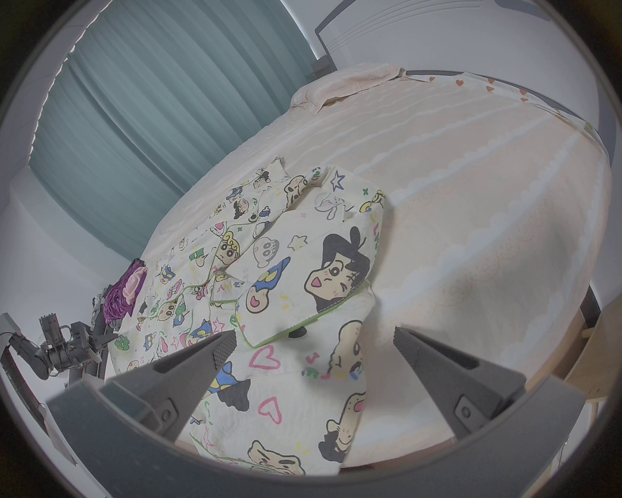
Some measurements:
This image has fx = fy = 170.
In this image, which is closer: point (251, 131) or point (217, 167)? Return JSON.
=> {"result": "point (217, 167)"}
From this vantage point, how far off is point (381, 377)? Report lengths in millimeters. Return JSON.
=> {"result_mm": 83}
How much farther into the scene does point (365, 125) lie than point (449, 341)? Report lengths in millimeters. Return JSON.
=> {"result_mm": 203}
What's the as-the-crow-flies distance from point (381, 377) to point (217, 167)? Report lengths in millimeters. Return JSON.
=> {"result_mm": 1218}
